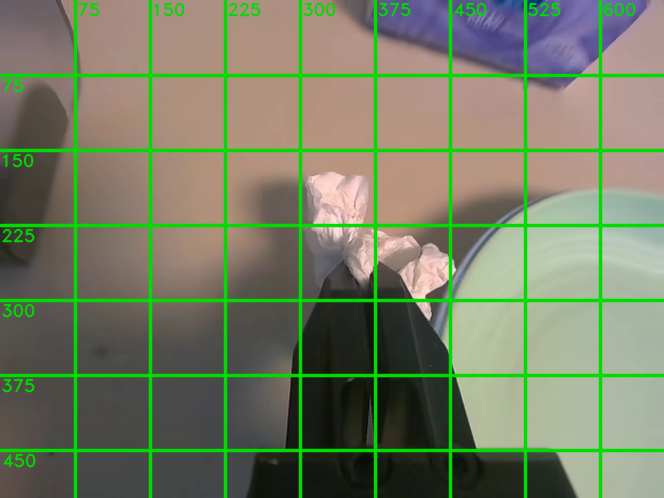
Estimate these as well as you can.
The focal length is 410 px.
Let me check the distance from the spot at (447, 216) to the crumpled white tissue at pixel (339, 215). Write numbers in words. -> Seven centimetres.
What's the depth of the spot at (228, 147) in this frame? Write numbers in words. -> Seventeen centimetres.
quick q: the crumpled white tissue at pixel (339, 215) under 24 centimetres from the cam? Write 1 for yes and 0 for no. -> 1
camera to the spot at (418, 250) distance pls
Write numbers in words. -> Fourteen centimetres.
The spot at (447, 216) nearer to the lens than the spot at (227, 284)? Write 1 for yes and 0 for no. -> 0
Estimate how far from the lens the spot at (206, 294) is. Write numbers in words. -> Fifteen centimetres.
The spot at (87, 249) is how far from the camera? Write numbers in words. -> Fourteen centimetres.
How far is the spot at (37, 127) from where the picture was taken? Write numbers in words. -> Fifteen centimetres.
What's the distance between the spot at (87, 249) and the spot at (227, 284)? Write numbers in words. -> Five centimetres.
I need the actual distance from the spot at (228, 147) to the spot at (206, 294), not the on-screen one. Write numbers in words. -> Six centimetres.
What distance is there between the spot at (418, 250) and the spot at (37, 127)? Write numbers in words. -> Fourteen centimetres.
